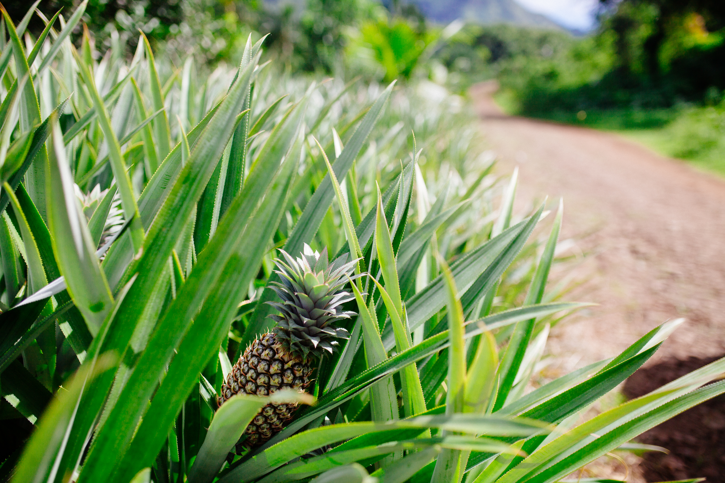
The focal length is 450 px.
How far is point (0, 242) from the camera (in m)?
0.56
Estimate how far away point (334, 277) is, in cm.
54.0
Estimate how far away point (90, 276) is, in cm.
39.5
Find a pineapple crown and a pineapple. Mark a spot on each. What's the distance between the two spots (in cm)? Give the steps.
Pineapple crown: at (312, 301), depth ~ 53.8 cm
Pineapple: at (292, 338), depth ~ 53.1 cm
Difference in the image plane ~ 4.8 cm
Depth difference = 53.8 - 53.1 = 0.7 cm
Distance = sqrt(difference in the image plane**2 + depth difference**2) = sqrt(4.8**2 + 0.7**2) = 4.9 cm
